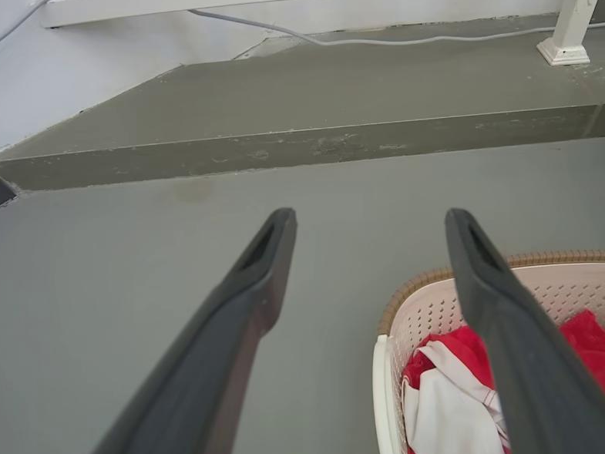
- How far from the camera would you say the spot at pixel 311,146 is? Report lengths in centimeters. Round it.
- It's roughly 62 cm from the lens.
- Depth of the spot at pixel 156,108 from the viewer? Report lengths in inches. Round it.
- 28 in from the camera.
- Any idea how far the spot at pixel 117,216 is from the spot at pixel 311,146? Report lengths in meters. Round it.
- Straight line: 0.34 m.
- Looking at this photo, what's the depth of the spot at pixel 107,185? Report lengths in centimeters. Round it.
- The depth is 71 cm.
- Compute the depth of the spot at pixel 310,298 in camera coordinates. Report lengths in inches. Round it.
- Maybe 20 in.
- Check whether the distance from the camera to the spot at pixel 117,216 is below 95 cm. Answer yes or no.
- yes
